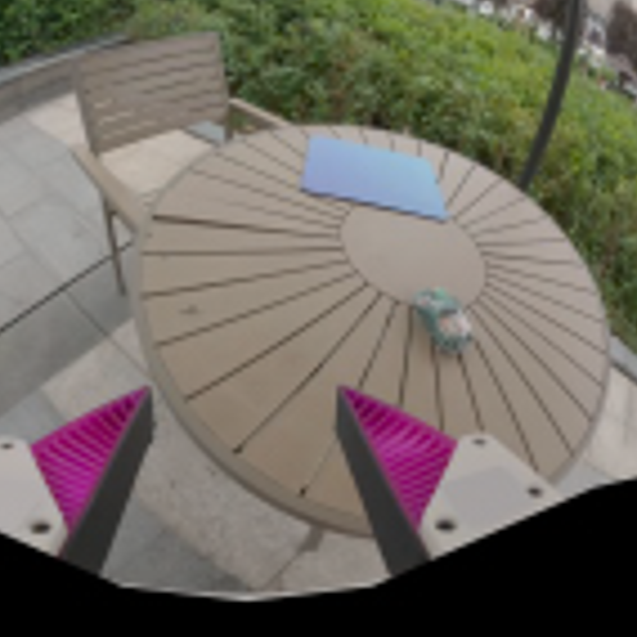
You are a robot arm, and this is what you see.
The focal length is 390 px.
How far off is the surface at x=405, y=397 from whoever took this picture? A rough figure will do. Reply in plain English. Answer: The z-distance from the camera to the surface at x=405, y=397 is 42 cm.
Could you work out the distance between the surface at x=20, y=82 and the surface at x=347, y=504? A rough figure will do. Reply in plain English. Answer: The surface at x=20, y=82 and the surface at x=347, y=504 are 314 cm apart.
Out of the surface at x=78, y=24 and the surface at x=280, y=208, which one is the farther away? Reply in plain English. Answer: In this photo, of the surface at x=78, y=24 and the surface at x=280, y=208, the more distant one is the surface at x=78, y=24.
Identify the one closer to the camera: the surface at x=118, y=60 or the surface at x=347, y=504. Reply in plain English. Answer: Checking the surface at x=118, y=60 against the surface at x=347, y=504, the one with less depth is the surface at x=347, y=504.
